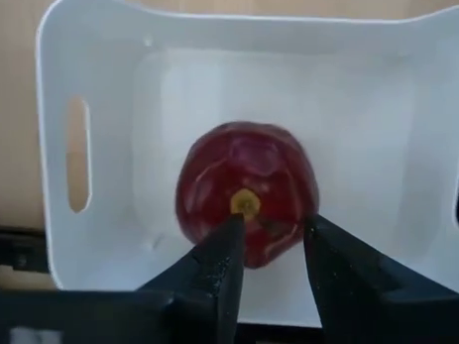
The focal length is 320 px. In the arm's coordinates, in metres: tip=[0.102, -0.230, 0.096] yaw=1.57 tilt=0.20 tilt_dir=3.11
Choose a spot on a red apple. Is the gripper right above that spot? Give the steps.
Red apple: pixel (247, 193)
Spot straight below the gripper: (266, 204)
Offset right in the image ≈ -0.008 m
Offset up in the image ≈ 0.005 m
Image right, in the arm's axes = (cos(yaw), sin(yaw)) = (cos(1.57), sin(1.57)) = (0.001, 1.000)
Image up, in the arm's axes = (-sin(yaw), cos(yaw)) = (-1.000, 0.001)
Move = offset right × image right + offset up × image up = -0.008 × (0.001, 1.000) + 0.005 × (-1.000, 0.001) = (-0.005, -0.008) m
Goal = tip + move = (0.102, -0.230) + (-0.005, -0.008) = (0.097, -0.238) m
Distance to move = √((-0.005)² + (-0.008)²) = 0.009 m
Lined up (within 0.02 m)? 0.009 < 0.02, so yes
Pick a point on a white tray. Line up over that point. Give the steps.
White tray: pixel (121, 47)
Spot straight below the gripper: (266, 204)
Offset right in the image ≈ -0.081 m
Offset up in the image ≈ 0.079 m
Image right, in the arm's axes = (cos(yaw), sin(yaw)) = (cos(1.57), sin(1.57)) = (0.001, 1.000)
Image up, in the arm's axes = (-sin(yaw), cos(yaw)) = (-1.000, 0.001)
Move = offset right × image right + offset up × image up = -0.081 × (0.001, 1.000) + 0.079 × (-1.000, 0.001) = (-0.079, -0.081) m
Goal = tip + move = (0.102, -0.230) + (-0.079, -0.081) = (0.023, -0.311) m
Distance to move = √((-0.079)² + (-0.081)²) = 0.113 m
Lined up to begin with (within 0.02 m)? 0.113 ≥ 0.02, so no
